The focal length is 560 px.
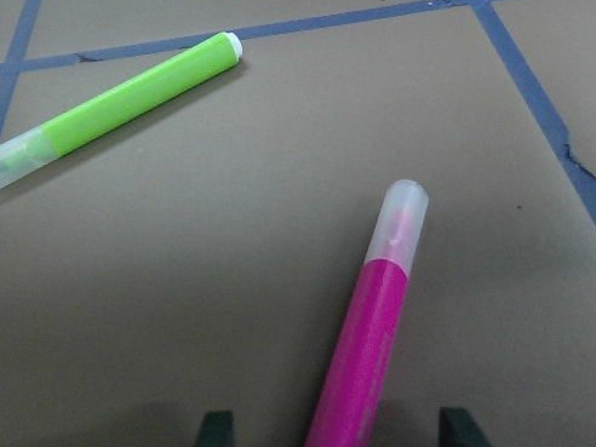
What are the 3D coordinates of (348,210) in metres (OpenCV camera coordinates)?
(0.019, -0.005, 0.211)

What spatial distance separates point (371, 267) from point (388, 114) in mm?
86

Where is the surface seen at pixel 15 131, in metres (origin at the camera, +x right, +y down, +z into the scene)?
(-0.130, -0.042, 0.258)

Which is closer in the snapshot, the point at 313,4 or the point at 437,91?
the point at 437,91

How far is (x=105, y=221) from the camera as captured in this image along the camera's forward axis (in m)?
0.22

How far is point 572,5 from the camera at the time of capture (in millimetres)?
278

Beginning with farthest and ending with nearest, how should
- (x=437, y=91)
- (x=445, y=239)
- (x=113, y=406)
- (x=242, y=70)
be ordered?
(x=242, y=70) → (x=437, y=91) → (x=445, y=239) → (x=113, y=406)

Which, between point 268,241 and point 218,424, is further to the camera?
point 268,241

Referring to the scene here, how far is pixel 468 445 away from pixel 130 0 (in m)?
0.29

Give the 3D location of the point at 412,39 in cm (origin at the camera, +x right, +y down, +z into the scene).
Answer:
(5.5, -8.8, 27.3)

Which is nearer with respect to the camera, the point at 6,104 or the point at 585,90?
the point at 585,90

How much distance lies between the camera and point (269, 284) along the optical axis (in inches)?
7.64

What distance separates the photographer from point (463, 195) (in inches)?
8.29

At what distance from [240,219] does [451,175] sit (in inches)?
3.25

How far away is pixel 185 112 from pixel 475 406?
0.565ft

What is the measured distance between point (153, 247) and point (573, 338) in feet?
0.48

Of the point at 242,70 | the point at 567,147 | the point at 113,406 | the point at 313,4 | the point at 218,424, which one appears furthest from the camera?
the point at 313,4

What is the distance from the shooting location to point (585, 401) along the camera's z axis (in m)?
0.16

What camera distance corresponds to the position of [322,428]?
0.501 feet

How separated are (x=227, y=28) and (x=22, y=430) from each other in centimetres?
21.1

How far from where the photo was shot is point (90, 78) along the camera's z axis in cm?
27.9

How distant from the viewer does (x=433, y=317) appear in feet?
0.59

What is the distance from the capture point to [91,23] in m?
0.31
